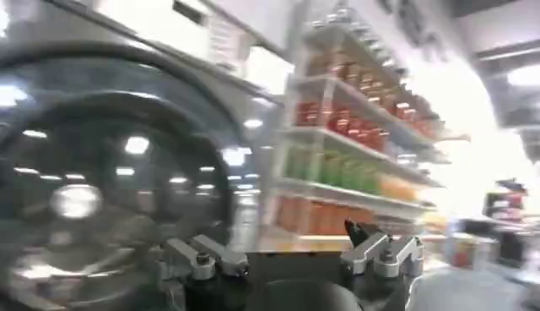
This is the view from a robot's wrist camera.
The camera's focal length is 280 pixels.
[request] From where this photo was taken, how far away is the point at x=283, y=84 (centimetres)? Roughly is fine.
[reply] 67
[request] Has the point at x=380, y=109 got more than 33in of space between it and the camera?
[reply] Yes.
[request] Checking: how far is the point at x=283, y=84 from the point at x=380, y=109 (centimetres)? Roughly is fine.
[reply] 152
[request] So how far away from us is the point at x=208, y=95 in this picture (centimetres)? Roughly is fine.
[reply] 55
